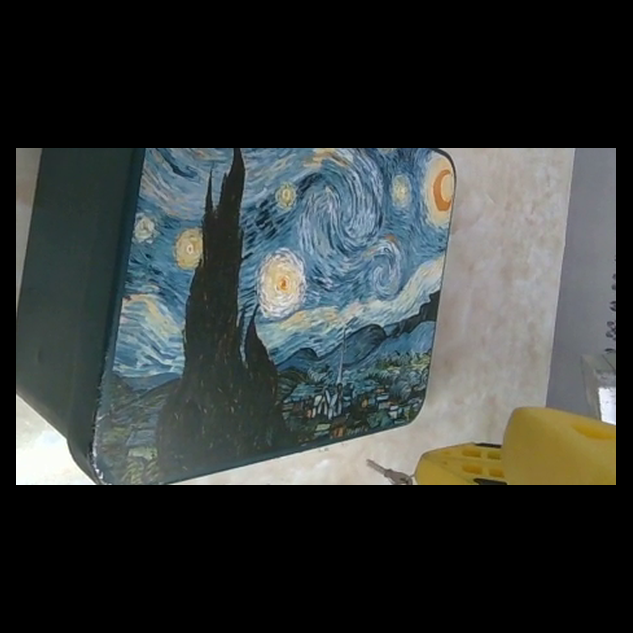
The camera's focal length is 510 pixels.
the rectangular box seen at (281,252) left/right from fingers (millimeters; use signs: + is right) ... +10
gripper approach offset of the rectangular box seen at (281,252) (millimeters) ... 80
